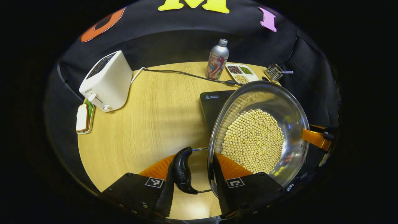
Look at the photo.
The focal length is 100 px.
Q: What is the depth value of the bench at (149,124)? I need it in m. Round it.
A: roughly 0.18 m
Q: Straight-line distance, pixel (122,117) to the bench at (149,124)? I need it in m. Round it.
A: roughly 0.08 m
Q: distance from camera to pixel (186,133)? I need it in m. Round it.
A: roughly 0.18 m
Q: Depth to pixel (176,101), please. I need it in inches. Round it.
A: roughly 8 in
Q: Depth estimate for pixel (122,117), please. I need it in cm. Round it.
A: roughly 18 cm
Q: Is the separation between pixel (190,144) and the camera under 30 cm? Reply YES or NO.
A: YES
